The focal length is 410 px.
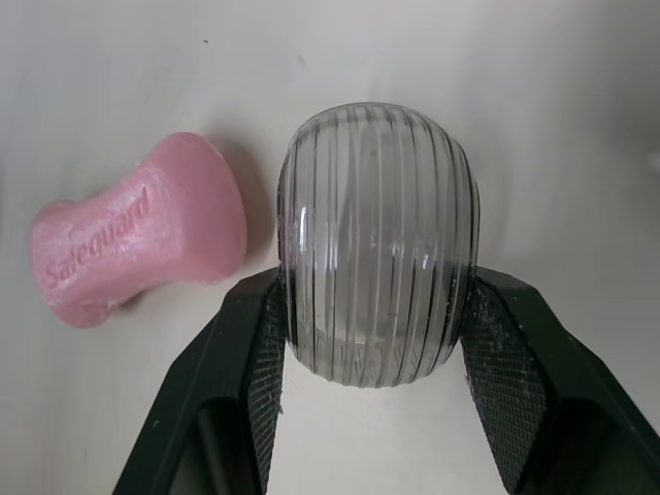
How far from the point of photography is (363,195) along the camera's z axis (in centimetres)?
7.8

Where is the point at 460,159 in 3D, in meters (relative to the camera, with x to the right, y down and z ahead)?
(0.027, -0.019, 0.083)

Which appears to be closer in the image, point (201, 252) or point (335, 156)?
point (335, 156)

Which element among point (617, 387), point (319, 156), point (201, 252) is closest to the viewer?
point (617, 387)

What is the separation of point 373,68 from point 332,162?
0.05 metres

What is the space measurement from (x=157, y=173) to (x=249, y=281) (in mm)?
58

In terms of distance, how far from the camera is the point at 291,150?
0.291 ft

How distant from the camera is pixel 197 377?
62 mm

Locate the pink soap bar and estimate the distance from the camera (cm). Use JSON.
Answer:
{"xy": [133, 242], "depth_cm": 12.9}

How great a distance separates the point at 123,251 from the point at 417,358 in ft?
0.33

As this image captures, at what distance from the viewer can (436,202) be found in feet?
0.26

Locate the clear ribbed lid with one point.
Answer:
[377, 269]

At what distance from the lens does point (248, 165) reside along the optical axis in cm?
13.8

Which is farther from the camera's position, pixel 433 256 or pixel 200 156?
pixel 200 156

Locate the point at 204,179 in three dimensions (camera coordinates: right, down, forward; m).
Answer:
(-0.039, -0.021, 0.123)

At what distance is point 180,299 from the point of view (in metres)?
0.15

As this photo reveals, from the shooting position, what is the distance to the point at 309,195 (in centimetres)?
8.1

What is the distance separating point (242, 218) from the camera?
13.1 cm

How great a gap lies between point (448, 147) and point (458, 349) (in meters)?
0.05
